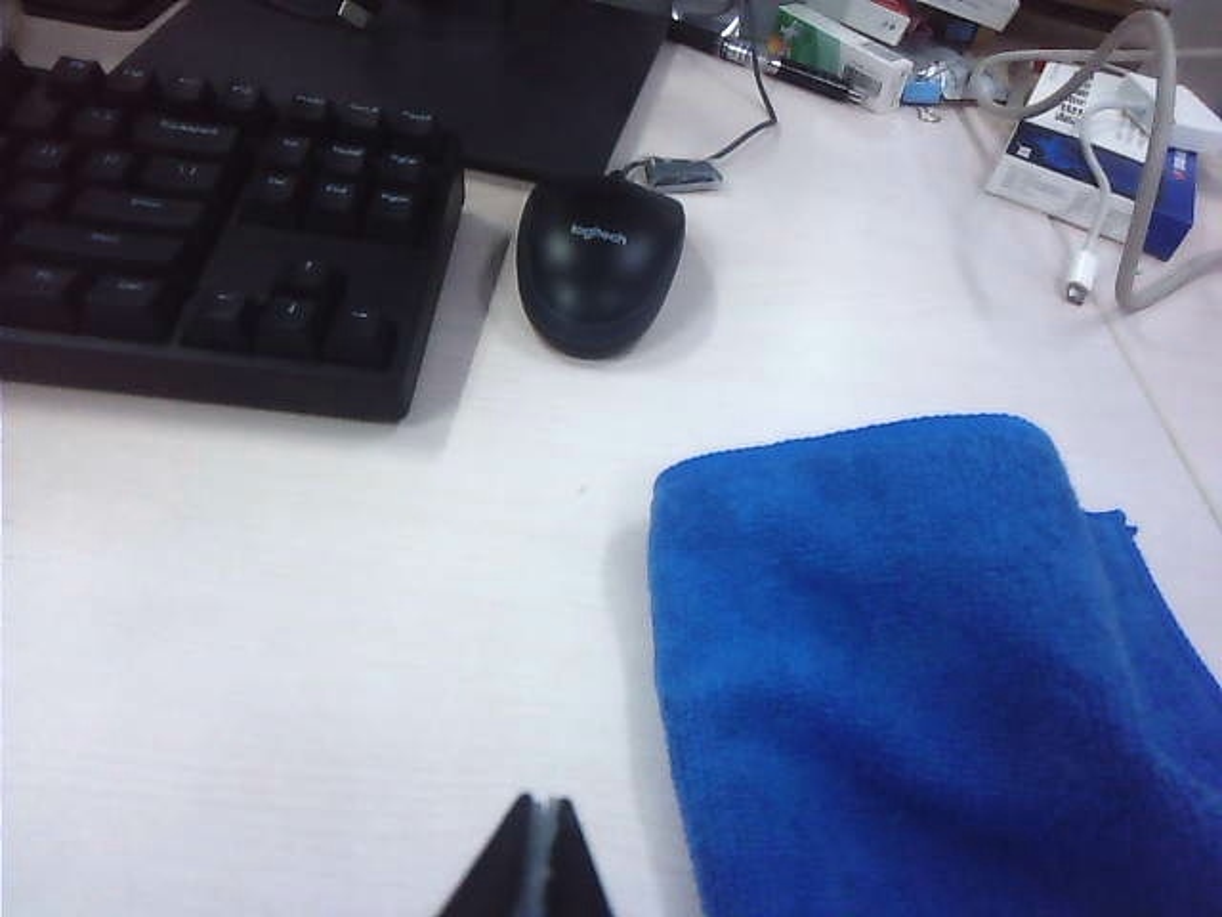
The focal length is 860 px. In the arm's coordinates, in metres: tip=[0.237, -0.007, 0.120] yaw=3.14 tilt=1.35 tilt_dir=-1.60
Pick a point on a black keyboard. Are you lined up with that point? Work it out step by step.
Black keyboard: pixel (212, 230)
Spot straight below the gripper: below the image
Gap right in the image ≈ -0.120 m
Gap up in the image ≈ 0.214 m
Image right, in the arm's axes = (cos(yaw), sin(yaw)) = (cos(3.14), sin(3.14)) = (-1.000, 0.002)
Image up, in the arm's axes = (-sin(yaw), cos(yaw)) = (-0.002, -1.000)
Move = gap right × image right + gap up × image up = -0.120 × (-1.000, 0.002) + 0.214 × (-0.002, -1.000) = (0.120, -0.214) m
Target = tip + move = (0.237, -0.007) + (0.120, -0.214) = (0.357, -0.221) m
Distance to move = √(0.120² + (-0.214)²) = 0.245 m
Lined up (within 0.02 m)? 0.245 ≥ 0.02, so no
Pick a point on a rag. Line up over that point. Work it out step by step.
Rag: pixel (917, 671)
Spot straight below the gripper: below the image
Gap right in the image ≈ 0.080 m
Gap up in the image ≈ 0.066 m
Image right, in the arm's axes = (cos(yaw), sin(yaw)) = (cos(3.14), sin(3.14)) = (-1.000, 0.002)
Image up, in the arm's axes = (-sin(yaw), cos(yaw)) = (-0.002, -1.000)
Move = gap right × image right + gap up × image up = 0.080 × (-1.000, 0.002) + 0.066 × (-0.002, -1.000) = (-0.080, -0.066) m
Target = tip + move = (0.237, -0.007) + (-0.080, -0.066) = (0.157, -0.073) m
Distance to move = √((-0.080)² + (-0.066)²) = 0.104 m
Lined up before moving (within 0.02 m)? 0.104 ≥ 0.02, so no
